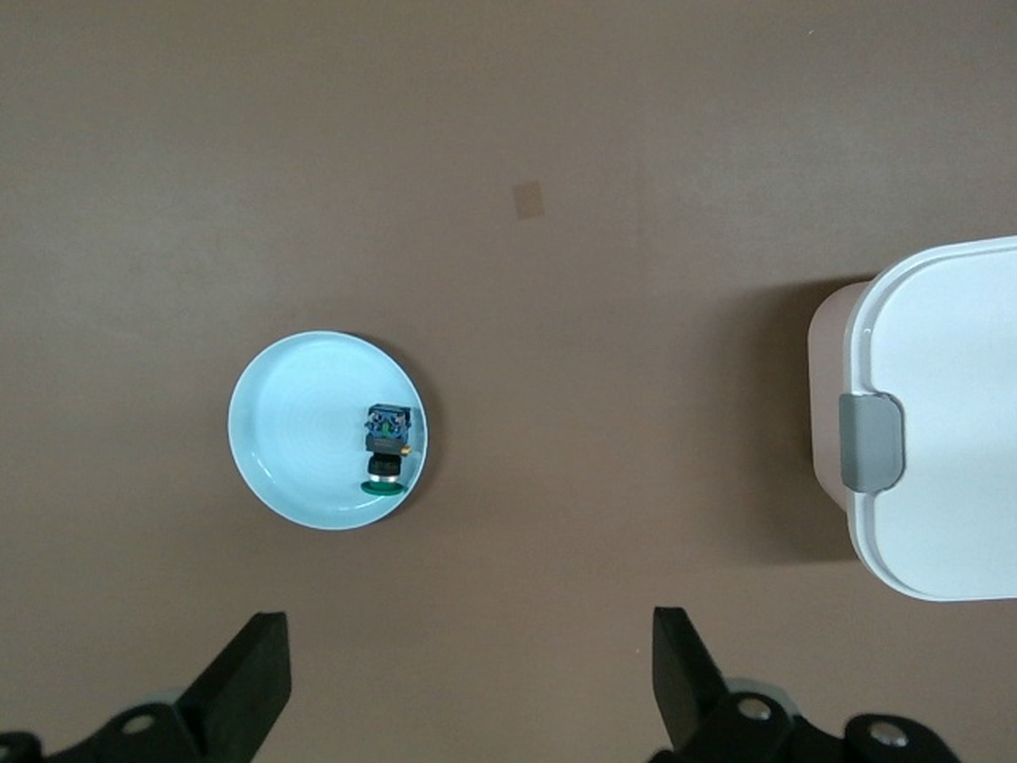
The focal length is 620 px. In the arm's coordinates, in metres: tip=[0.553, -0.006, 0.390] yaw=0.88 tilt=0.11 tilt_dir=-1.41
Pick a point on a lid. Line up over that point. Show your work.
Lid: pixel (930, 345)
Going straight down, the gripper lands at: (533, 382)
Offset right in the image ~ 0.254 m
Offset up in the image ~ 0.045 m
Image right, in the arm's axes = (cos(yaw), sin(yaw)) = (cos(0.88), sin(0.88)) = (0.637, 0.771)
Image up, in the arm's axes = (-sin(yaw), cos(yaw)) = (-0.771, 0.637)
Move = offset right * image right + offset up * image up = 0.254 * (0.637, 0.771) + 0.045 * (-0.771, 0.637) = (0.127, 0.224) m
Goal = tip + move = (0.553, -0.006) + (0.127, 0.224) = (0.680, 0.218) m
Length of the move = sqrt(0.127**2 + 0.224**2) = 0.257 m
Lined up already (within 0.02 m)? 0.257 >= 0.02, so no
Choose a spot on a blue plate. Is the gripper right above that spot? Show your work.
Blue plate: pixel (302, 401)
Going straight down, the gripper lands at: (533, 382)
Offset right in the image ~ -0.214 m
Offset up in the image ~ -0.015 m
Image right, in the arm's axes = (cos(yaw), sin(yaw)) = (cos(0.88), sin(0.88)) = (0.637, 0.771)
Image up, in the arm's axes = (-sin(yaw), cos(yaw)) = (-0.771, 0.637)
Move = offset right * image right + offset up * image up = -0.214 * (0.637, 0.771) + (-0.015) * (-0.771, 0.637) = (-0.125, -0.175) m
Goal = tip + move = (0.553, -0.006) + (-0.125, -0.175) = (0.428, -0.181) m
Length of the move = sqrt((-0.125)**2 + (-0.175)**2) = 0.215 m
Lined up (within 0.02 m)? 0.215 >= 0.02, so no
